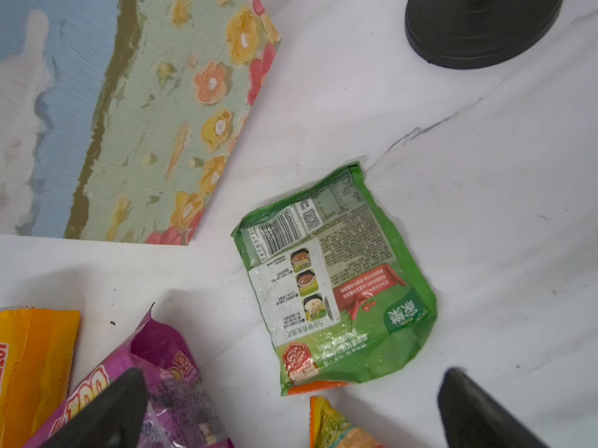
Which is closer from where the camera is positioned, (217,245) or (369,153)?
(369,153)

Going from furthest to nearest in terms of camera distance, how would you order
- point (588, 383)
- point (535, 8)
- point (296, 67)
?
1. point (296, 67)
2. point (535, 8)
3. point (588, 383)

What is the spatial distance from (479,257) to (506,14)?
177 millimetres

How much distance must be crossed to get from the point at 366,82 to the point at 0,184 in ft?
0.90

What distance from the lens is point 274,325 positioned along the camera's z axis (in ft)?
0.80

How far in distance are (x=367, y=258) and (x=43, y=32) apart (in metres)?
0.23

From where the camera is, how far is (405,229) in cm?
24.1

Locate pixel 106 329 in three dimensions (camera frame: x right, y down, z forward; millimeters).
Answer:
(-199, 101, 323)

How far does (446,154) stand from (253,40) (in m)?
0.18

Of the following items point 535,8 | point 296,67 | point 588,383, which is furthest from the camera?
point 296,67

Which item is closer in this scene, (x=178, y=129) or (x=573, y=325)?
(x=573, y=325)

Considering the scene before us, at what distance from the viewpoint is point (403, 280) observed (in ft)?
0.73

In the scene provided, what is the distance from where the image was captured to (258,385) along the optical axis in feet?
0.82

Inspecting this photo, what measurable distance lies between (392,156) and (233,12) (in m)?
0.17

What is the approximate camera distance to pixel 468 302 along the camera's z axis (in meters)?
0.21

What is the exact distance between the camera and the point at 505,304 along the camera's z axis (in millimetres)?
207

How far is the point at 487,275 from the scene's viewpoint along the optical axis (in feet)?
0.70

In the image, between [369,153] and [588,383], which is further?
[369,153]

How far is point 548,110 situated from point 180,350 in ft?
1.10

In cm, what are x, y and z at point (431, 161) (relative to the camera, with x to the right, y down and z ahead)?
(10.3, -4.7, 24.6)

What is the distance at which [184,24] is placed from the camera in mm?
208

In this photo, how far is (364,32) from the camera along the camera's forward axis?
0.991 feet

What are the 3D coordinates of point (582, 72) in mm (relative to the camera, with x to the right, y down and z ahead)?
(201, -101, 224)
